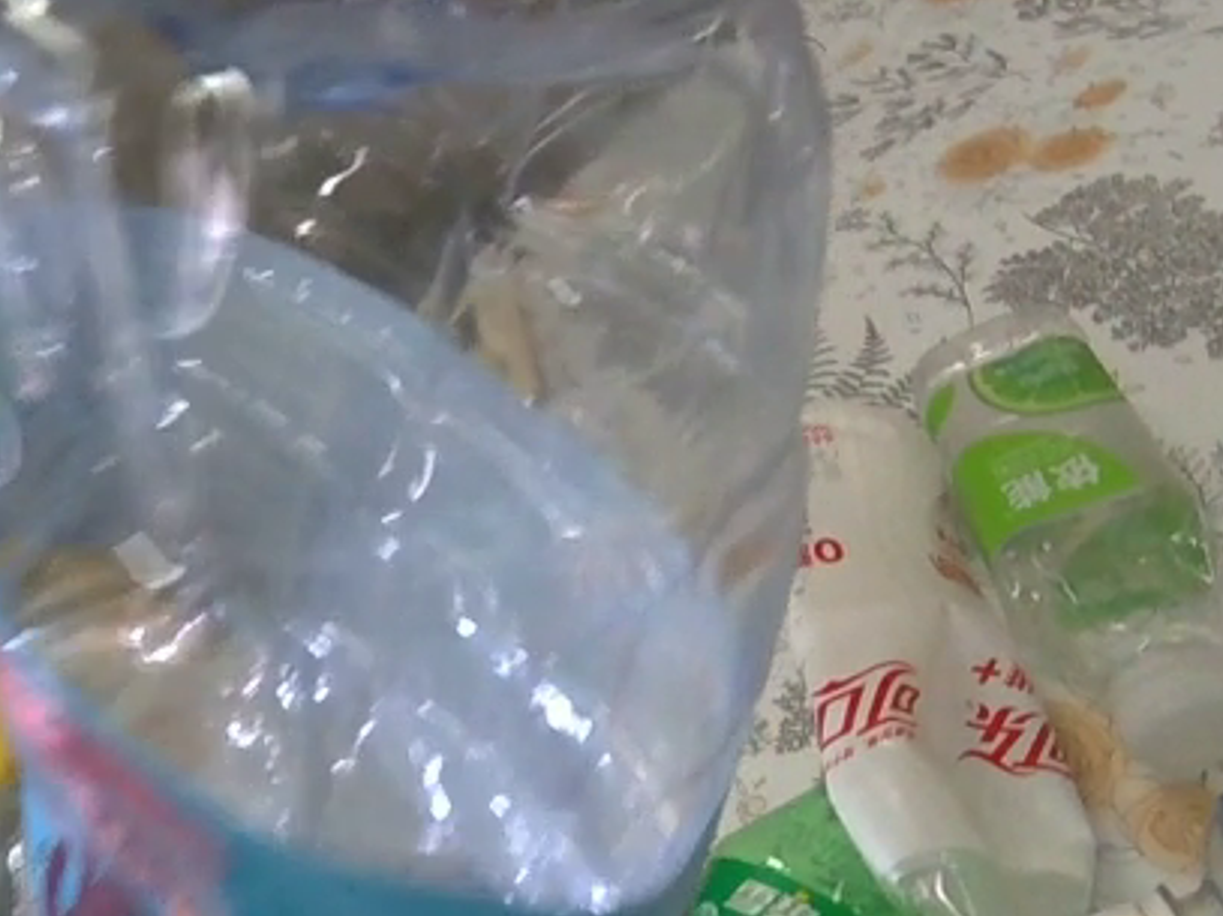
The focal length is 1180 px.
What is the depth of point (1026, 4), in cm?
61.3
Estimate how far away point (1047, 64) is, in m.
0.568
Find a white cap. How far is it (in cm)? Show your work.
Location: (1182, 710)
Edge pixels: (1151, 651), (1213, 764)
Size in pixels = sqrt((1213 - 1151)^2 + (764 - 651)^2) = 129 px
Physical size: about 3.3 cm
Distance = focal length * physical size / size in pixels = 1180 * 3.3 / 129 = 30.2 cm
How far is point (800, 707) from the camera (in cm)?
40.6
